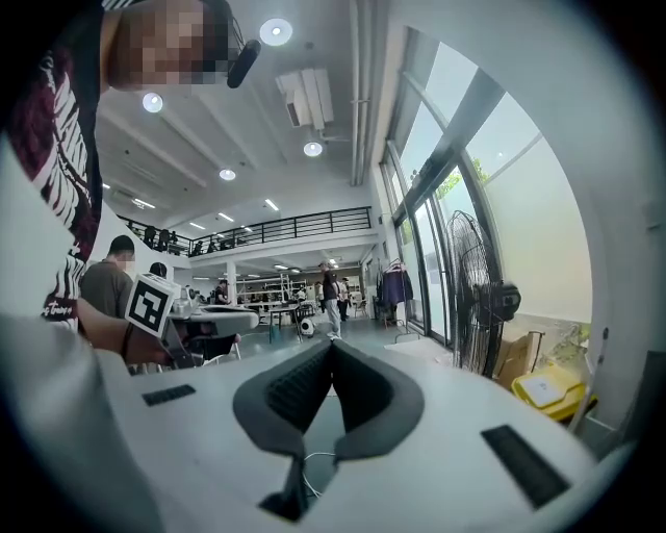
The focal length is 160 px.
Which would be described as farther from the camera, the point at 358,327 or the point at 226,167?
the point at 226,167

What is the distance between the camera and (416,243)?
2.738 meters

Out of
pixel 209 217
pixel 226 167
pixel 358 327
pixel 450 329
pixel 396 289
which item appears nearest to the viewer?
pixel 450 329

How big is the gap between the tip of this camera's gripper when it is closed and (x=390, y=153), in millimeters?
4262

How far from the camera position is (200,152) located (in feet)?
11.887

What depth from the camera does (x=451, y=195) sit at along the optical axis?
164.4 centimetres

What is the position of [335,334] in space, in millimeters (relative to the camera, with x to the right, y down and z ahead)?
(125, 1517, 3158)

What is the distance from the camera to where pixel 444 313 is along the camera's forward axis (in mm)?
1940

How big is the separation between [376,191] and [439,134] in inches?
108.96

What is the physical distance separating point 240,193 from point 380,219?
16.464 ft

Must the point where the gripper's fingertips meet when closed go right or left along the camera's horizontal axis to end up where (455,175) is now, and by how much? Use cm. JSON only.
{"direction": "right", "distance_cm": 153.5}

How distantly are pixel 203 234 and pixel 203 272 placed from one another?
1.727 m

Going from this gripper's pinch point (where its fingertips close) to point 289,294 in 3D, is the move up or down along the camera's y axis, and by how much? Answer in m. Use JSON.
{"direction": "down", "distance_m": 1.030}

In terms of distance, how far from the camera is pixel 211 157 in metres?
3.906

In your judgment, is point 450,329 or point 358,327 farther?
point 358,327

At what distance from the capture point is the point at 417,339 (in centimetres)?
244.9

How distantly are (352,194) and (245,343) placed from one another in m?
5.581

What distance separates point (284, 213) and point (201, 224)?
4.101 meters

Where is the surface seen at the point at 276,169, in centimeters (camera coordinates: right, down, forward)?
(-191.0, -337.1, 498.0)

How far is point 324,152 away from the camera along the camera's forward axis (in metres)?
4.542

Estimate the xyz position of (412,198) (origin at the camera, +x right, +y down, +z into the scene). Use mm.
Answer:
(1521, -1192, 2567)

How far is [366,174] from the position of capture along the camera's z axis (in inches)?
189.33

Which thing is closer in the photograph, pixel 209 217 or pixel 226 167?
pixel 226 167

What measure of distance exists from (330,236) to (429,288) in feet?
10.874

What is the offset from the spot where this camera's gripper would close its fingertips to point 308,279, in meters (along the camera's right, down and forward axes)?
(-0.787, 0.558, 5.722)

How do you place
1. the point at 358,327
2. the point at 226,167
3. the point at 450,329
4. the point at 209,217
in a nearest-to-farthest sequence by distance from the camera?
the point at 450,329 < the point at 358,327 < the point at 226,167 < the point at 209,217

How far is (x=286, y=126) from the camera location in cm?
345.4
